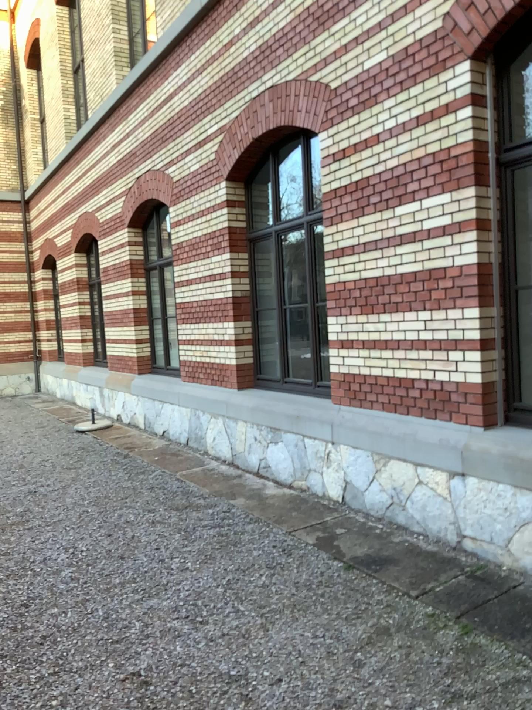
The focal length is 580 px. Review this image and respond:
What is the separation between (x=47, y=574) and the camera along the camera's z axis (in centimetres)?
393

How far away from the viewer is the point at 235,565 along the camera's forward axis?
3.84 meters

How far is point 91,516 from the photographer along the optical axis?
197 inches

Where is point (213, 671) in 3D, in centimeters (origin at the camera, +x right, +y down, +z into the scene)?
(-24, 151, 271)

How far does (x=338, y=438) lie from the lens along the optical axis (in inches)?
193

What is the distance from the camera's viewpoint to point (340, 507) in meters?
4.79

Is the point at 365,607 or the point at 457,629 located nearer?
the point at 457,629

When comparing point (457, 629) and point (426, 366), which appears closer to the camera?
point (457, 629)

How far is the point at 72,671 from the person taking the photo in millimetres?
2812

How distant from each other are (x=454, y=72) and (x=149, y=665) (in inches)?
153

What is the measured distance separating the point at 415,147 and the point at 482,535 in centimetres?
265

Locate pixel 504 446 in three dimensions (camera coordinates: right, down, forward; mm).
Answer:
(1469, 609, 3570)

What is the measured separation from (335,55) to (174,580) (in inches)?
161

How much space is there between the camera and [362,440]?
466cm

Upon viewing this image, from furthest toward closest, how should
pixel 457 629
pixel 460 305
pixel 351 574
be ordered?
pixel 460 305, pixel 351 574, pixel 457 629

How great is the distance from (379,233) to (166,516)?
289 cm

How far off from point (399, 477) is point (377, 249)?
5.67 ft

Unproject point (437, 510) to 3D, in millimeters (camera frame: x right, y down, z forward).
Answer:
(1198, 1129, 4031)

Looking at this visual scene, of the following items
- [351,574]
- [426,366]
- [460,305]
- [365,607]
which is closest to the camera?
[365,607]

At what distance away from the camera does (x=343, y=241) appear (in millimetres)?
4812

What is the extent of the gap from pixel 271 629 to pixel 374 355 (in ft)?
7.44

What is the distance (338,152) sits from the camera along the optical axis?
477cm
